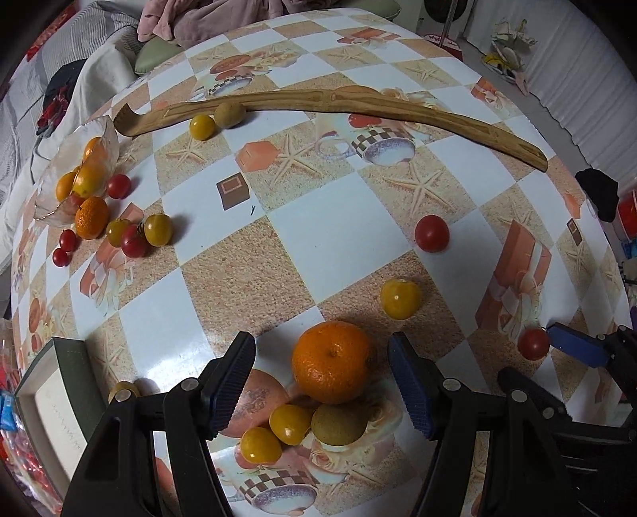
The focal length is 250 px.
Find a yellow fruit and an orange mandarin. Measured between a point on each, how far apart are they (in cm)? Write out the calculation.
Yellow fruit: pixel (400, 298), depth ≈ 11.5 cm
Orange mandarin: pixel (333, 361), depth ≈ 9.6 cm
Gap in the image plane ≈ 4.1 cm
Depth gap = 11.5 − 9.6 = 1.9 cm
Distance = √(gap in the image plane² + depth gap²) = √(4.1² + 1.9²) = 4.5 cm
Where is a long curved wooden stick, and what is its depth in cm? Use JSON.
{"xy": [339, 102], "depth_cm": 16.3}
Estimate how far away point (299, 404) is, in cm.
11.9
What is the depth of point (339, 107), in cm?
16.4
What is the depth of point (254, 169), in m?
0.156
